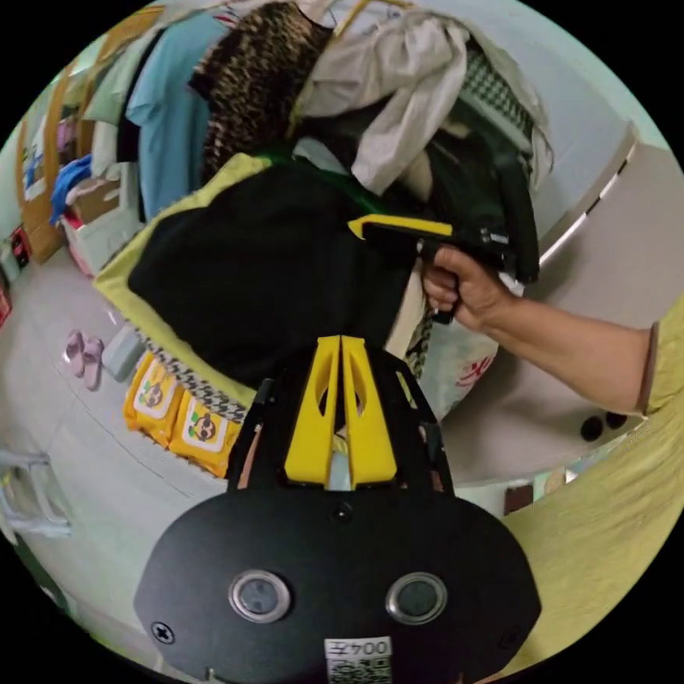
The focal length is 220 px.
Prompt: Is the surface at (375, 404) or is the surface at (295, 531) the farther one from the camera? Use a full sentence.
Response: Of the surface at (375, 404) and the surface at (295, 531), the more distant from the viewpoint is the surface at (375, 404).

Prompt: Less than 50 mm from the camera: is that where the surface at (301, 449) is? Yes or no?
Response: No

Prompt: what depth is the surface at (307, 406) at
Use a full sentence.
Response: In this image, the depth of the surface at (307, 406) is roughly 82 mm.

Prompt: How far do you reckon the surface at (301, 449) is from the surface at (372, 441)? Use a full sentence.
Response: The distance of the surface at (301, 449) from the surface at (372, 441) is about 24 mm.

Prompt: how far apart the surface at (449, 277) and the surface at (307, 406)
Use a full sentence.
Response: As the crow flies, the surface at (449, 277) to the surface at (307, 406) is 188 mm.

